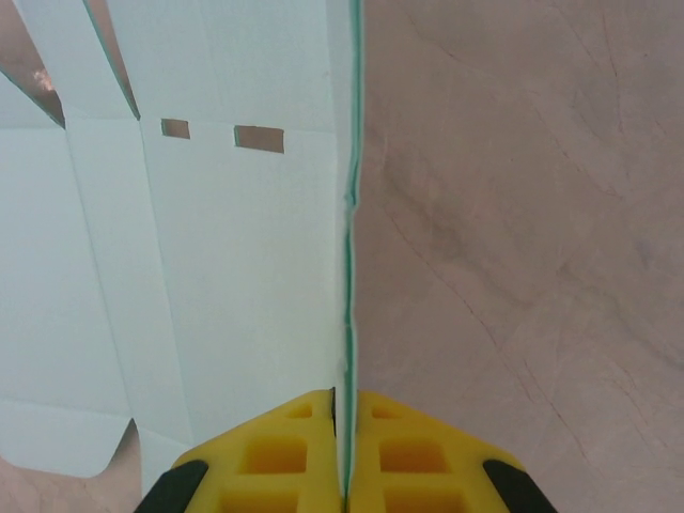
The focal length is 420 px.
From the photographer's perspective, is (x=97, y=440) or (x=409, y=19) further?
(x=97, y=440)

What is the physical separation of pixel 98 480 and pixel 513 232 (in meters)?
0.25

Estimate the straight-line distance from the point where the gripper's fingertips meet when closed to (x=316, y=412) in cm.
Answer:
1.5

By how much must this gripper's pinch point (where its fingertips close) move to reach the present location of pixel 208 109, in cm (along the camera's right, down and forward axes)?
(-4.5, -8.5, 4.8)

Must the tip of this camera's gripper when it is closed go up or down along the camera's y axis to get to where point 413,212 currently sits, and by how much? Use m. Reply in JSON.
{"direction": "up", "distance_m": 0.056}

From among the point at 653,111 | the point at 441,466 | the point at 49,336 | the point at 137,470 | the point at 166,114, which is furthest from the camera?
the point at 137,470

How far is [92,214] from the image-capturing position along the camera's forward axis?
0.17 metres

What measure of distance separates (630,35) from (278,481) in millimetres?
206

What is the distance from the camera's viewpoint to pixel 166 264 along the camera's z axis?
0.17 m

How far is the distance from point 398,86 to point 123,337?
0.542ft

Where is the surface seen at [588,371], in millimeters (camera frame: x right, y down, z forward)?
(117, 53, 195)

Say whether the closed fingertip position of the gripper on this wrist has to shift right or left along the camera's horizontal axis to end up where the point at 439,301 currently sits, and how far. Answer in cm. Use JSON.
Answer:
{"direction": "right", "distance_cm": 4.6}

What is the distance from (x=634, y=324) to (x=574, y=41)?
12.6 cm

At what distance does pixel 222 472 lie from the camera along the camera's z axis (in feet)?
0.20

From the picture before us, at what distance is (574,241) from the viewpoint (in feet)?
0.60

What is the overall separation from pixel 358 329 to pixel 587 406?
0.12 metres

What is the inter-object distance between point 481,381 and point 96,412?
0.637 feet

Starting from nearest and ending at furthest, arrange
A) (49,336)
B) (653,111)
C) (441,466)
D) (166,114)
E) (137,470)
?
(441,466)
(166,114)
(653,111)
(49,336)
(137,470)

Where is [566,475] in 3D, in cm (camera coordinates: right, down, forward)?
(11.3, 10.7, 20.5)

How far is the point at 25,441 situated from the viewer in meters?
0.23

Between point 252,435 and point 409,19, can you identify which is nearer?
point 252,435

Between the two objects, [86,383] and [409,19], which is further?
[86,383]

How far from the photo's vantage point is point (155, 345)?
185 millimetres

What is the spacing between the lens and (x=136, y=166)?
0.16 meters

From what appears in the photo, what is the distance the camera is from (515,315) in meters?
0.19

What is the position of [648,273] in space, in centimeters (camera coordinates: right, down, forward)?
(13.8, 0.7, 18.4)

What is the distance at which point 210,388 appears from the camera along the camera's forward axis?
7.19 inches
